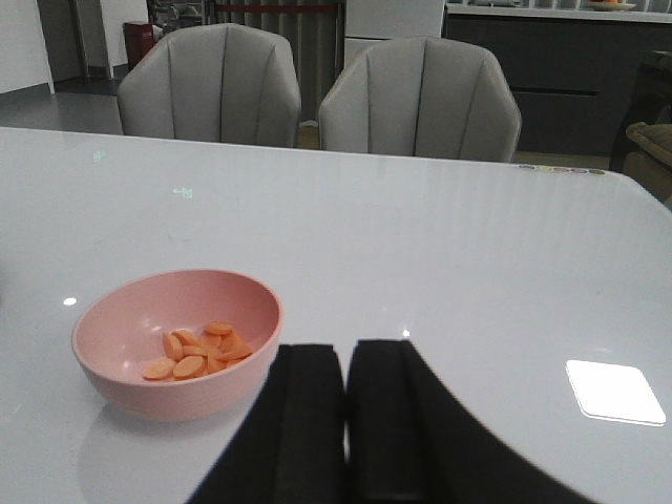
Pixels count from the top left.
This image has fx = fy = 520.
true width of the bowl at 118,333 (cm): 12.6
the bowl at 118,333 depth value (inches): 14.7
